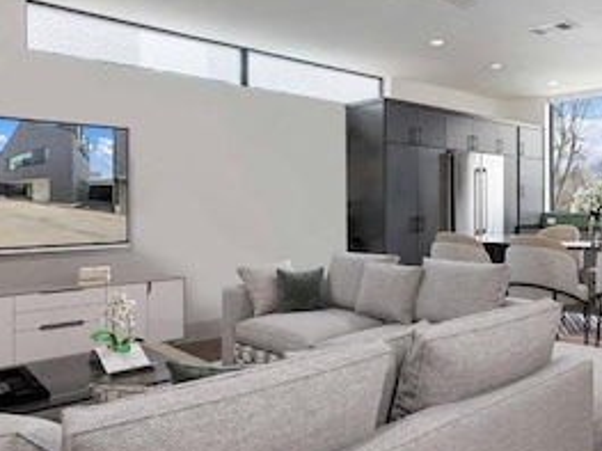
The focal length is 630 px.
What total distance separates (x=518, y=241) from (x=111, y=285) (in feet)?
10.2

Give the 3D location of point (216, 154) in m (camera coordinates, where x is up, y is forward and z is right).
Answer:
(0.64, 5.89, -0.69)

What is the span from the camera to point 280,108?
247 inches

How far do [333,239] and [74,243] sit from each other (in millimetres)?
2492

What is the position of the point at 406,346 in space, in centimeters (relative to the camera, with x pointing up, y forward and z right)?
(-36, 186, 32)

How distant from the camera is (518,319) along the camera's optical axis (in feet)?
6.28

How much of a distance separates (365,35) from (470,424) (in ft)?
14.6

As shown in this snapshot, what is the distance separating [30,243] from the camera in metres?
5.07

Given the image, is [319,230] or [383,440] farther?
[319,230]

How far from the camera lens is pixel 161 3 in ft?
16.3

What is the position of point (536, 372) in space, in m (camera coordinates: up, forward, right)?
(-0.49, 2.01, 0.79)

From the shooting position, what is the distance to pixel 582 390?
2057 millimetres

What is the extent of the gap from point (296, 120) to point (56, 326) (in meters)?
2.84

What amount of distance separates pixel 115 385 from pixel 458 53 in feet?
14.8

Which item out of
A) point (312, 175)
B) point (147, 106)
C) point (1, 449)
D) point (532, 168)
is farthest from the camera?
point (532, 168)

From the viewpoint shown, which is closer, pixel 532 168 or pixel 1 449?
pixel 1 449

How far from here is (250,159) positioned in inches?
240

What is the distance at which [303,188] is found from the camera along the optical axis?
21.2ft

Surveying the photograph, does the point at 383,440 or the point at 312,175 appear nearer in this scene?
the point at 383,440

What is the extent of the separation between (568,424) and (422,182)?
16.3 feet

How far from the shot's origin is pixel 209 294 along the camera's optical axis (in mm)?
5869

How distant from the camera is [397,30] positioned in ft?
17.4

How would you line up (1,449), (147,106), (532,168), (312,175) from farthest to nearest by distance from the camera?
(532,168), (312,175), (147,106), (1,449)
